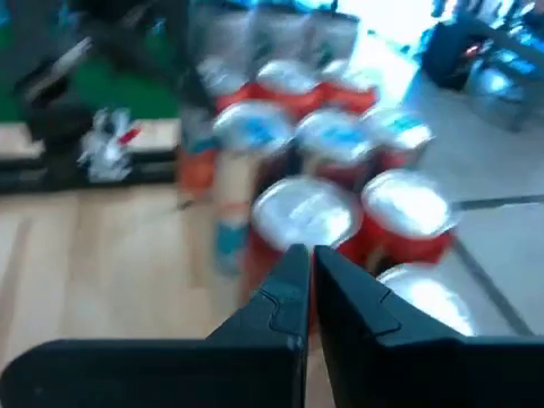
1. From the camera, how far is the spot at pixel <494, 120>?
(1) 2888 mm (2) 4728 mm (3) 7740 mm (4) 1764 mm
(1) 2888 mm
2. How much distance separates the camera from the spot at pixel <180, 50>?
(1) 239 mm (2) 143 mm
(1) 239 mm
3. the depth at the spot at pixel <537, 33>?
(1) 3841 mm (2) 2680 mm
(2) 2680 mm
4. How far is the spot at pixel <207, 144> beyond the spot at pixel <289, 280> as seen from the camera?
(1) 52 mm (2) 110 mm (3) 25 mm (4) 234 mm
(4) 234 mm
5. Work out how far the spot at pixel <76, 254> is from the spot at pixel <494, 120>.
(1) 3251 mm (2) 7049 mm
(1) 3251 mm
